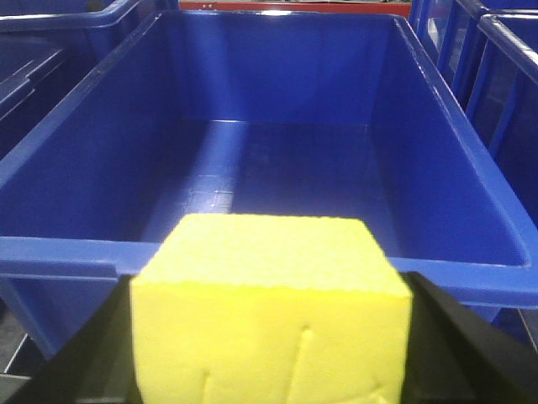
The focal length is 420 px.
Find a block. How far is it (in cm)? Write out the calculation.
Pixel: (256, 309)
Opposite edges: (131, 308), (410, 308)
Size in the image = 410 − 131 = 279 px
Physical size ≈ 5.0 cm
Distance from the camera = focal length × physical size / size in the image = 420 × 5.0 / 279 = 7.5 cm
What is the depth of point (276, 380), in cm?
7.7
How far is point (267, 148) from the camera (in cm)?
62.4
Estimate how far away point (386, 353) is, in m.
0.077
